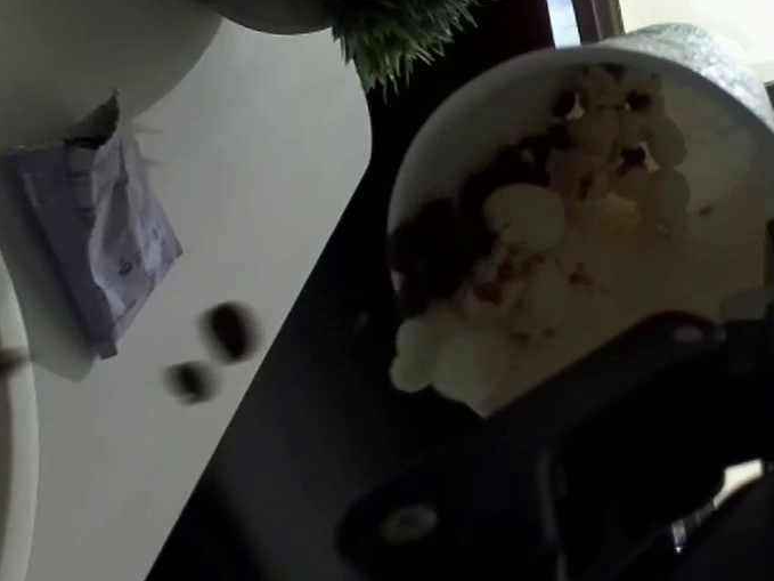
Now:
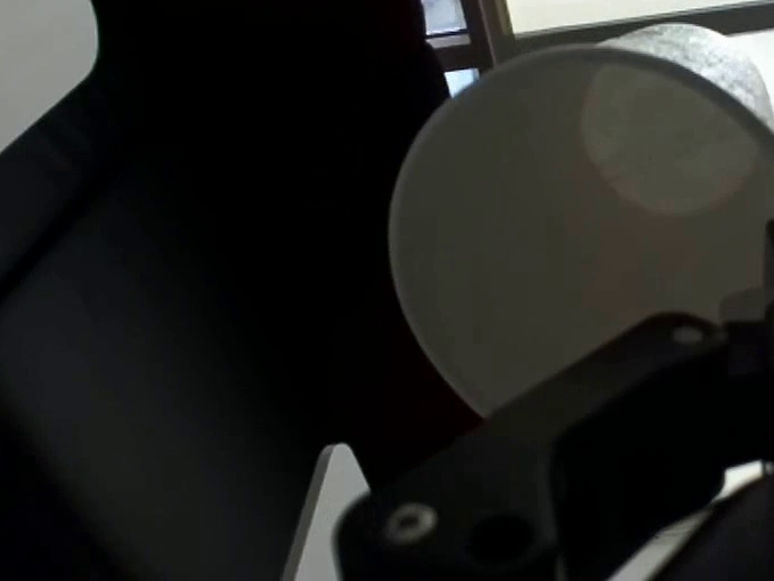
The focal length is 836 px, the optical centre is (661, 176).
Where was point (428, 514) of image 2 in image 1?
on the gripper
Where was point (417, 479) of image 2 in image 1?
on the gripper
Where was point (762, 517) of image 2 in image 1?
on the gripper
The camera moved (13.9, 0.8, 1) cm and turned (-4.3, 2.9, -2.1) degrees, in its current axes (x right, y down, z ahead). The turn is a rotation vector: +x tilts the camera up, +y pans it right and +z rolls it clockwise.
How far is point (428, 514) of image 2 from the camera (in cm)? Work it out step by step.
In image 1: it moves with the camera, so can't triangulate
Estimated depth ≈ 8.7 cm
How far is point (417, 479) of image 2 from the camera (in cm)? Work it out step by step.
In image 1: it moves with the camera, so can't triangulate
Estimated depth ≈ 9.2 cm
